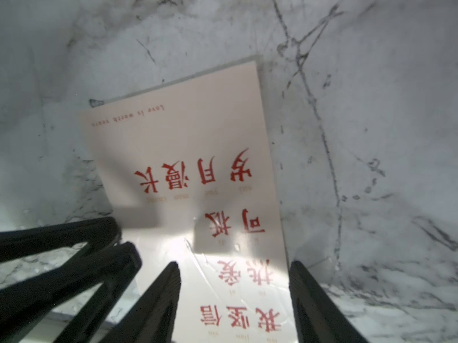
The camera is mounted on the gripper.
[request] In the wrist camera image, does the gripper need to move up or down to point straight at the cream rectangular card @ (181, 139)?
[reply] Up.
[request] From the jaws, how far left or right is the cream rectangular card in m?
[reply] Left by 0.028m.
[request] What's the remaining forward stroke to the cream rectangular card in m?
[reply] 0.030m.
